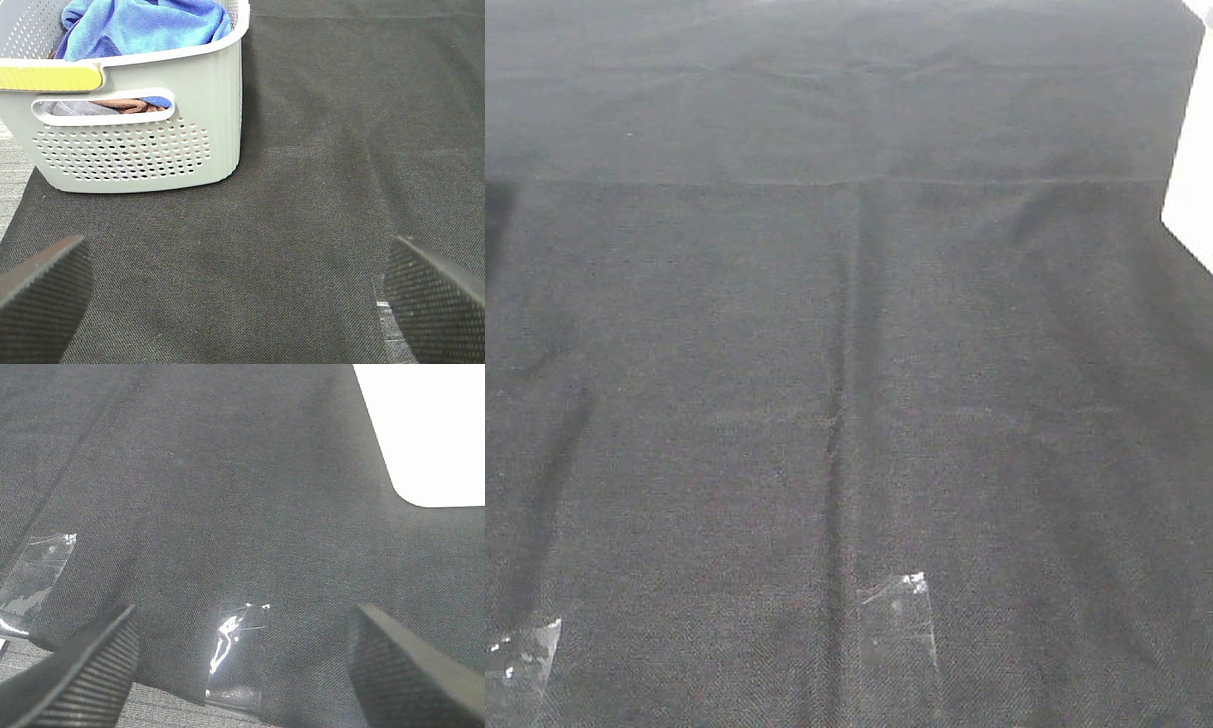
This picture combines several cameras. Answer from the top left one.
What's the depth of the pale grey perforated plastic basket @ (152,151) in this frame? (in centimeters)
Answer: Approximately 37.9 centimeters.
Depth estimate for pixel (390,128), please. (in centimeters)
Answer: Approximately 50.2 centimeters.
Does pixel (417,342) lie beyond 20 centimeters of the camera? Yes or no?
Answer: No.
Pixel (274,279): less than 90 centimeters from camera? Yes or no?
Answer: Yes.
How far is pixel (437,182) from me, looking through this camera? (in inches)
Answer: Approximately 17.4 inches.
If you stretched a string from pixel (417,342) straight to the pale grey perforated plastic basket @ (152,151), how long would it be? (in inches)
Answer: Approximately 12.3 inches.
